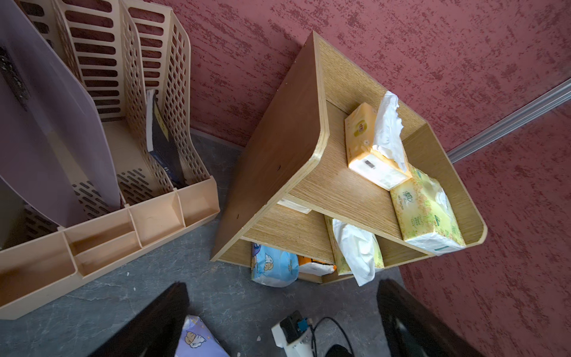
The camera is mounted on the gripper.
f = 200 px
> how far is the blue pack @ (x=274, y=263) in front of gripper along the direction its pointing
26.8 cm.
> Must the end effector translate rightward to align with the blue pack @ (x=274, y=263)?
No.
> camera to the beige slotted file organizer @ (x=46, y=267) distance pls
30.0 cm.
> How big is the sideways gap from the hand to the beige slotted file organizer @ (x=46, y=267), and which way?
Left: 35.6 cm.
